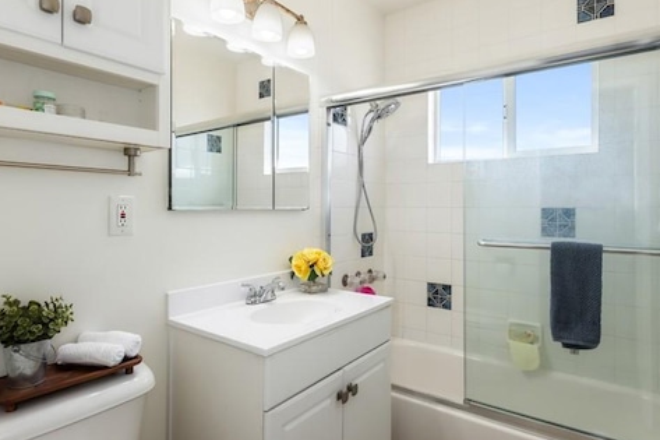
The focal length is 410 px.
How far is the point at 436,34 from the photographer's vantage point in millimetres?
2609

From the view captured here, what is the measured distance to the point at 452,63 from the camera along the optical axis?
2.57 m

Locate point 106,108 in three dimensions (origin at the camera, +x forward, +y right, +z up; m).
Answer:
(1.20, -0.68, 0.34)

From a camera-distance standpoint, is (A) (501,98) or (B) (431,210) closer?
(A) (501,98)

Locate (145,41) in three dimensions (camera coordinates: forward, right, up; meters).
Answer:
(1.11, -0.52, 0.50)

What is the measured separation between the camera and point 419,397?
1921 mm

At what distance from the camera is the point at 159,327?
140 centimetres

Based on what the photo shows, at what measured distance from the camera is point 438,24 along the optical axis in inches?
102

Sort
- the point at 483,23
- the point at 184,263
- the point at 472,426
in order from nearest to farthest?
the point at 184,263 < the point at 472,426 < the point at 483,23

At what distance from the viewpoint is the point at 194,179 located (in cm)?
149

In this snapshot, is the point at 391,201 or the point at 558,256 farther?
the point at 391,201

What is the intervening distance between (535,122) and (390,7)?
1.38 meters

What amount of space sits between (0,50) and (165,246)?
721mm

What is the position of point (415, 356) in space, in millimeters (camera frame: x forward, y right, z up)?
(2648, 533, -861)

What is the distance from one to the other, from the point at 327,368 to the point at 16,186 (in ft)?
3.50

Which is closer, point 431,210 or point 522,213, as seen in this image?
point 522,213

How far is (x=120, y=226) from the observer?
1269mm

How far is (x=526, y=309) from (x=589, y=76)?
40.1 inches

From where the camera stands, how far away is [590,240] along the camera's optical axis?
1.71 m

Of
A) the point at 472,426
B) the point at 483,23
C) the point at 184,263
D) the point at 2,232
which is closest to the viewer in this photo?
the point at 2,232

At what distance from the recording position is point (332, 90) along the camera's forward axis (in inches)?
90.0

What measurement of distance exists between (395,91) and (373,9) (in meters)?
1.04

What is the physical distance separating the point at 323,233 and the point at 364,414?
3.02 feet
